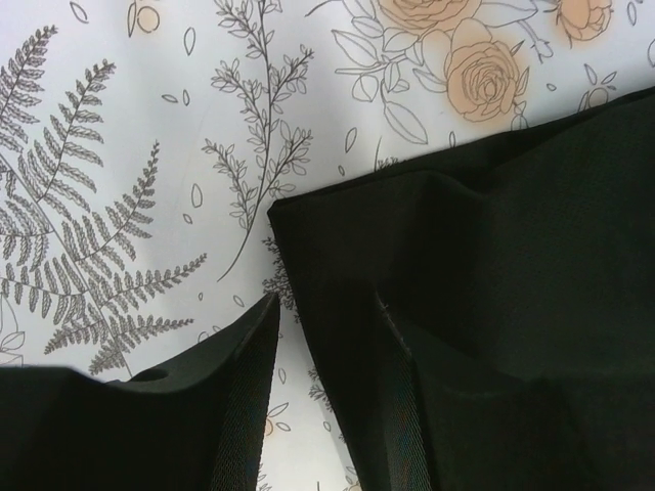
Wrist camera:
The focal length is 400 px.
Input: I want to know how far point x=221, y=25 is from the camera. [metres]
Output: 0.131 m
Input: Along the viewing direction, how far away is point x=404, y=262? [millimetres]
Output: 151 mm
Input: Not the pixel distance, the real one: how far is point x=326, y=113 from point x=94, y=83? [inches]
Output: 3.1 in
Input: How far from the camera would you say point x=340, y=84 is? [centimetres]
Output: 13.8 cm
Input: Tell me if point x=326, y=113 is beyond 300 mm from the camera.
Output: No
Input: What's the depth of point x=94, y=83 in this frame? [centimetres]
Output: 13.4 cm
